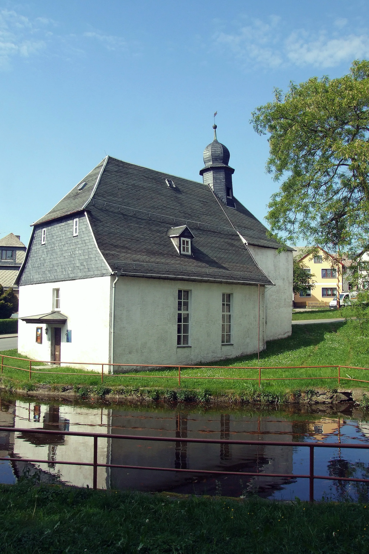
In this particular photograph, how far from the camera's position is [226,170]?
95.9 feet

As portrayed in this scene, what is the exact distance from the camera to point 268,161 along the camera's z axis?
21.2m

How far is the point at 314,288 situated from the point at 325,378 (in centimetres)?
4554

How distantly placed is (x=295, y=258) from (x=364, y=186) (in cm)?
4092

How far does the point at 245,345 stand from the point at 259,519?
1759cm

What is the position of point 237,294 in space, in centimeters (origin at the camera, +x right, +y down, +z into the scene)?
(257, 85, 2216)

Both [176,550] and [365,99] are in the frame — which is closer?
[176,550]

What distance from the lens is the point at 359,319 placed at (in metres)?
18.3

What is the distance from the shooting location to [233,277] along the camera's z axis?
21453mm

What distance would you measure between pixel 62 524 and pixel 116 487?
7.54 feet

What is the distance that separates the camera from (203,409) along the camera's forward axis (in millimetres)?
13742

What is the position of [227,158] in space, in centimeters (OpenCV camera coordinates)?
(286, -784, 2998)

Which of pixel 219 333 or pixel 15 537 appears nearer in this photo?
pixel 15 537

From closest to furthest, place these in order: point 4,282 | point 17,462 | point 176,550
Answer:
point 176,550, point 17,462, point 4,282

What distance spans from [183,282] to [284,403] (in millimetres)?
7125

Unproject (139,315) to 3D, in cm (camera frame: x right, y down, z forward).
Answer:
(-177, 152, 1798)

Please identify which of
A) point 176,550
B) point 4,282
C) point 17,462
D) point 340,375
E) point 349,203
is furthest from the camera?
point 4,282

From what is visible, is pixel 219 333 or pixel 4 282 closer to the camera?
pixel 219 333

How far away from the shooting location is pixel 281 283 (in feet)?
88.5

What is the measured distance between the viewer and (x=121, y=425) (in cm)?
1172

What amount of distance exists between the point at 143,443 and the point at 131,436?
4798mm

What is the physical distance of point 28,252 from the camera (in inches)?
914

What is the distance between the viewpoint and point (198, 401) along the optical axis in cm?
1450
